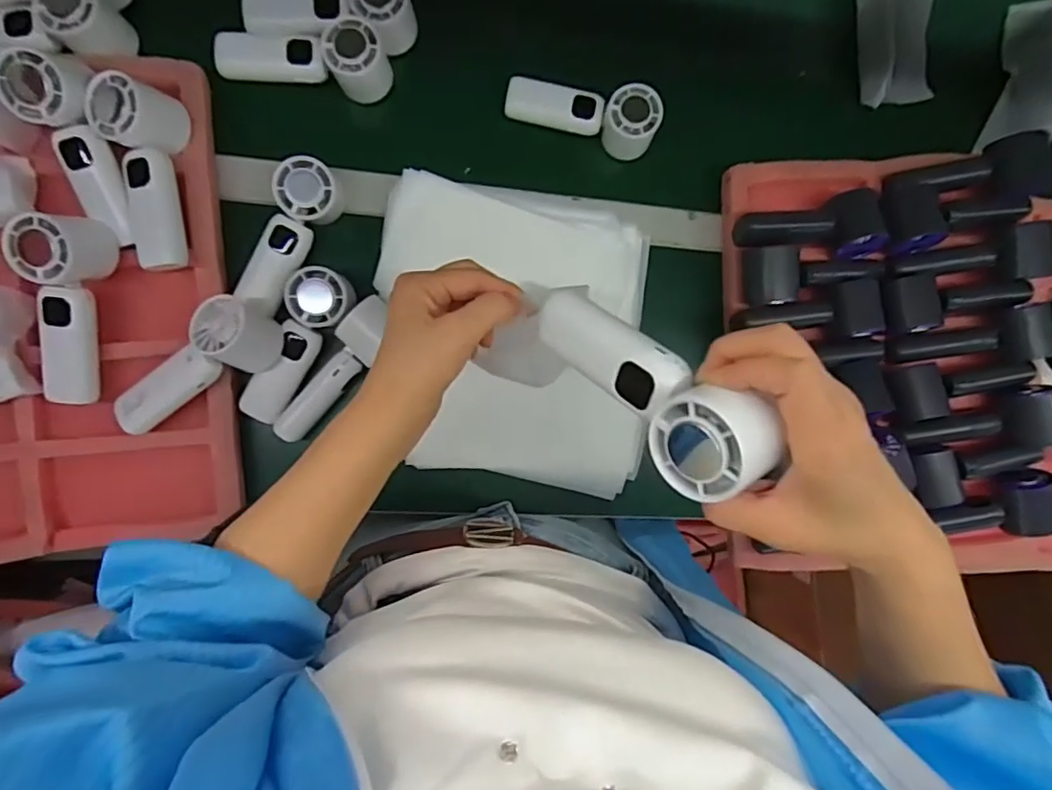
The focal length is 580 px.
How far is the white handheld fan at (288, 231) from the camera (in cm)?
53.5
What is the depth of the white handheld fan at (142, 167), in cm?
49.2
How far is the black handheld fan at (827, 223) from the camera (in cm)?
59.0
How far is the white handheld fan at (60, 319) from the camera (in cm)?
48.3
